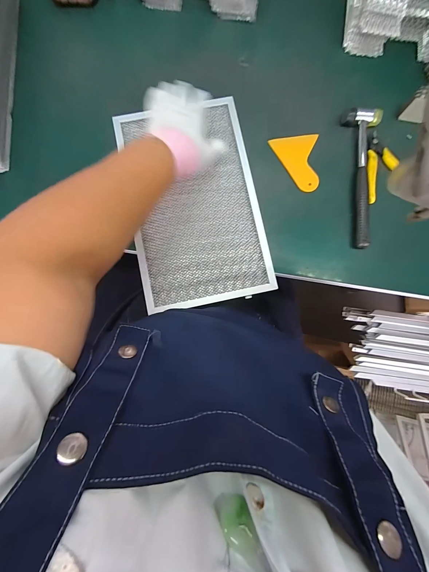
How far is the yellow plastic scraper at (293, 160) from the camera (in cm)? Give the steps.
Opposite edges: (306, 134), (306, 193)
Actual size ~ 10.1 cm
Size in the image = 193 - 134 = 59 px
Focal length ~ 240 px
Distance = focal length * actual size / size in the image = 240 * 10.1 / 59 = 41.1 cm
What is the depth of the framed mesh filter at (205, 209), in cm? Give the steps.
Opposite edges: (210, 99), (248, 297)
Actual size ~ 33.0 cm
Size in the image = sqrt((248 - 210)**2 + (297 - 99)**2) = 202 px
Distance = focal length * actual size / size in the image = 240 * 33.0 / 202 = 39.2 cm
